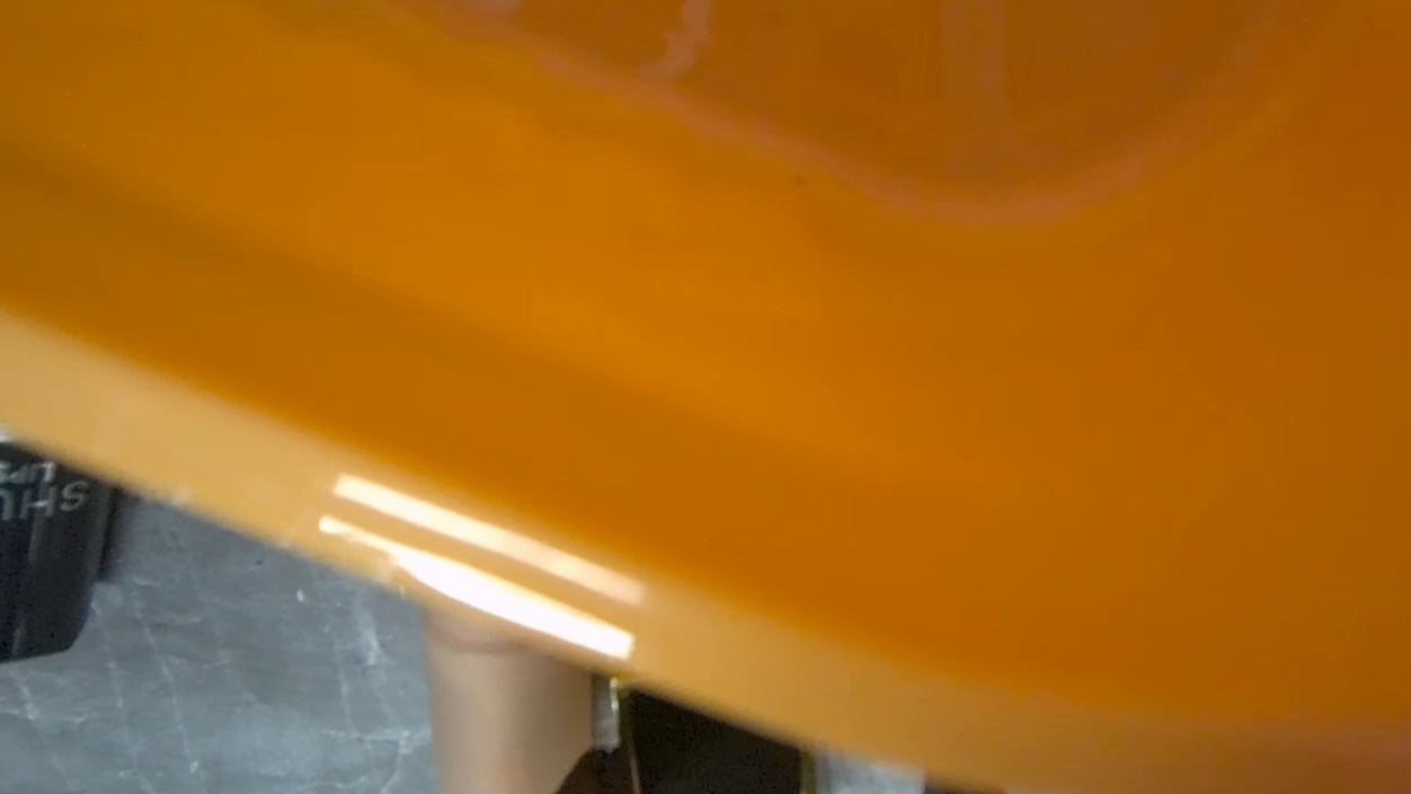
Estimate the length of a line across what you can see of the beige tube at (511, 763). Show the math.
Real size ≈ 1.9 cm
Endpoints: (437, 771), (578, 757)
Apparent size = √((578 - 437)² + (771 - 757)²) = 142 px
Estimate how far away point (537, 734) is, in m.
0.094
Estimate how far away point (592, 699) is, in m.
0.097
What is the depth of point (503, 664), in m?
0.090
